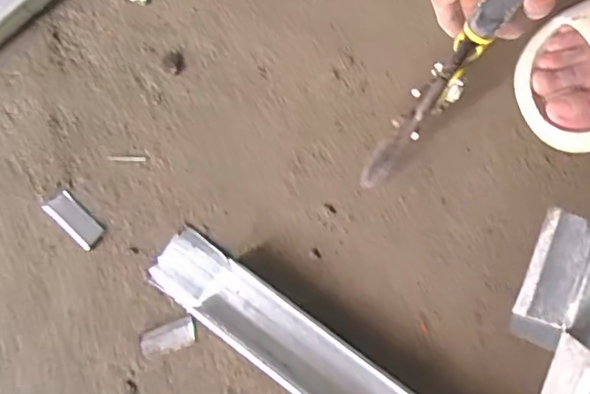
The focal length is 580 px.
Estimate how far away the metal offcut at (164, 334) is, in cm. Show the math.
Edge pixels: (140, 348), (196, 328)
Actual size ~ 4.5 cm
Size in pixels = sqrt((196 - 140)**2 + (348 - 328)**2) = 59 px
Distance = focal length * actual size / size in pixels = 580 * 4.5 / 59 = 44.2 cm
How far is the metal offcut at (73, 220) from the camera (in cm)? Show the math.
Edge pixels: (52, 198), (98, 243)
Actual size ~ 5.1 cm
Size in pixels = sqrt((98 - 52)**2 + (243 - 198)**2) = 64 px
Distance = focal length * actual size / size in pixels = 580 * 5.1 / 64 = 46.2 cm
